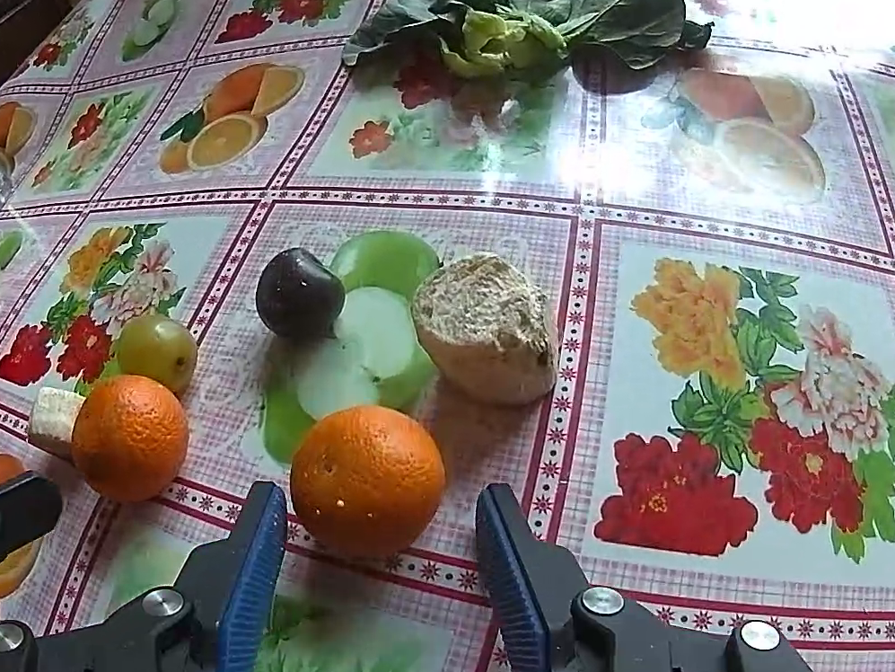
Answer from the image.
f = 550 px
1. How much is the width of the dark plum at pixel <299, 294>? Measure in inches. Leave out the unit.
1.1
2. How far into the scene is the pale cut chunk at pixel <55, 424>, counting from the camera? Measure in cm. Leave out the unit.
15.3
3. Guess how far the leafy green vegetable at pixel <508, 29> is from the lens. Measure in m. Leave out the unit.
0.195
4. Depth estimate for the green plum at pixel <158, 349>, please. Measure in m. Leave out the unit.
0.160
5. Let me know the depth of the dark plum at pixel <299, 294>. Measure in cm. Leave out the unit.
15.8
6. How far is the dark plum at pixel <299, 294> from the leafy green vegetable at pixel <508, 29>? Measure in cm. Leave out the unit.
14.5
